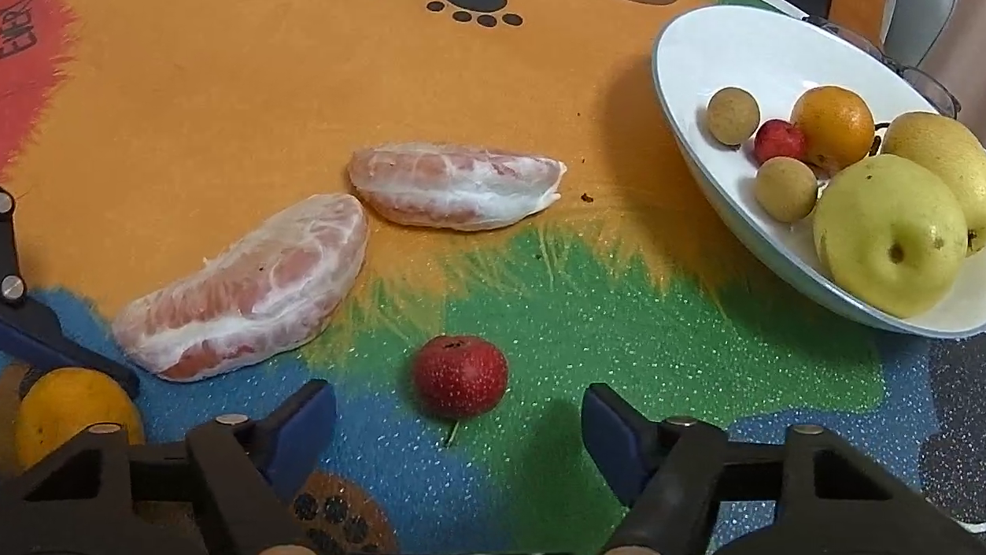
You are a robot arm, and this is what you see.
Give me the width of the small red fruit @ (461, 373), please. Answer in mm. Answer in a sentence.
The width of the small red fruit @ (461, 373) is 27 mm.
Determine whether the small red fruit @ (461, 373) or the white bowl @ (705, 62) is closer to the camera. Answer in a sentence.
Of the white bowl @ (705, 62) and the small red fruit @ (461, 373), the one nearer the lens is the small red fruit.
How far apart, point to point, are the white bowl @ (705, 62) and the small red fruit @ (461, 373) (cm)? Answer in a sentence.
Measured in 3D, the distance from the white bowl @ (705, 62) to the small red fruit @ (461, 373) is 19.7 cm.
